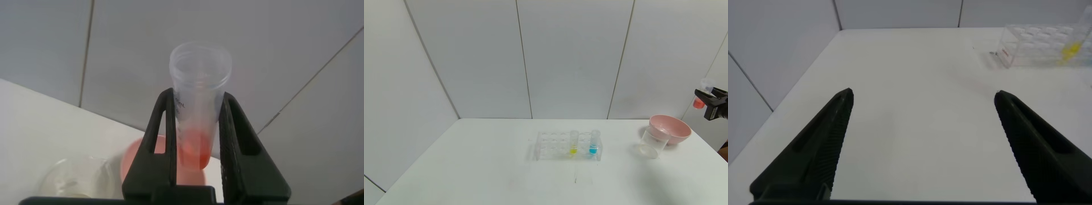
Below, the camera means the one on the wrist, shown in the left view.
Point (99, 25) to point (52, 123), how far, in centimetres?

21.4

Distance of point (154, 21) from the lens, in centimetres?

30.1

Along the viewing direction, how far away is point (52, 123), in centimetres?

36.5

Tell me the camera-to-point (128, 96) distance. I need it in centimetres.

39.3

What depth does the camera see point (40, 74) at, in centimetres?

37.8

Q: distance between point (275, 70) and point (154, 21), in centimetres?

23.0

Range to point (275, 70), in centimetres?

33.3

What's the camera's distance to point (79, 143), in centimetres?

35.7

